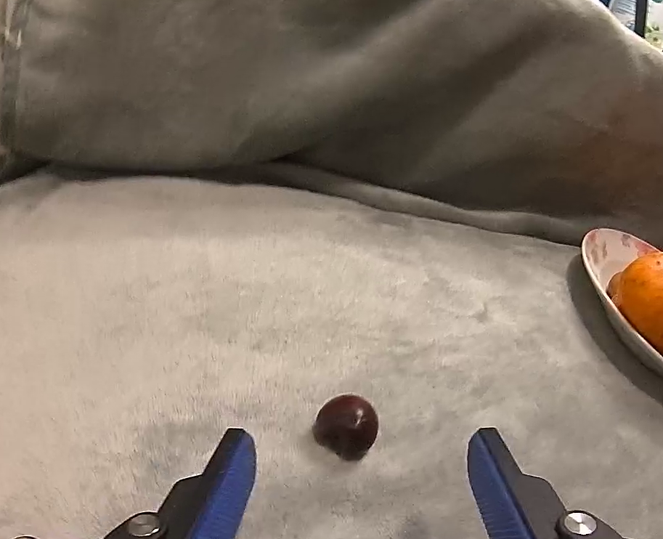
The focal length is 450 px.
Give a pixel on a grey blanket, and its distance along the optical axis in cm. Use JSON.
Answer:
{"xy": [154, 348], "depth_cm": 17.7}

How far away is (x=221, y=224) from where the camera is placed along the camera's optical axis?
252 mm

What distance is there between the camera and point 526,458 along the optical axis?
0.172 m

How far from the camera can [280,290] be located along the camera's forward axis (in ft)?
0.726

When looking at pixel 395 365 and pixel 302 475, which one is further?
pixel 395 365

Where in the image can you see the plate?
[597,253]

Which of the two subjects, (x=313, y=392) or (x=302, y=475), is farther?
(x=313, y=392)

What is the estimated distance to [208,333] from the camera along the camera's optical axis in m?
0.191

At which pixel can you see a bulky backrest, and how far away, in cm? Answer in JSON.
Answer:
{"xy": [335, 57], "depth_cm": 24.5}

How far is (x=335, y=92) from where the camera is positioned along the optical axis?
253 millimetres

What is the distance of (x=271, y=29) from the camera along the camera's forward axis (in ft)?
0.774

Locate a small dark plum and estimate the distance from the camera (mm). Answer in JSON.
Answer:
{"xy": [346, 426], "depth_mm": 156}

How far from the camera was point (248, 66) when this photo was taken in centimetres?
24.6

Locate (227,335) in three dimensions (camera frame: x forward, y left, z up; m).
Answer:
(0.193, 0.046, -0.028)

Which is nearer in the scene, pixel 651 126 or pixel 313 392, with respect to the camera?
pixel 313 392

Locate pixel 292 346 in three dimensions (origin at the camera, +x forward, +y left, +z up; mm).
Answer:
(196, 18, -34)

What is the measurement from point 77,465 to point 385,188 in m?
0.262

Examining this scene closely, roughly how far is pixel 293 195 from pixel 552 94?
0.195m

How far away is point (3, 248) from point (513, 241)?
1.123 ft

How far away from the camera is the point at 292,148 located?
11.23 inches

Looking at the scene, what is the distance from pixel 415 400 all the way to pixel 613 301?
0.517 feet
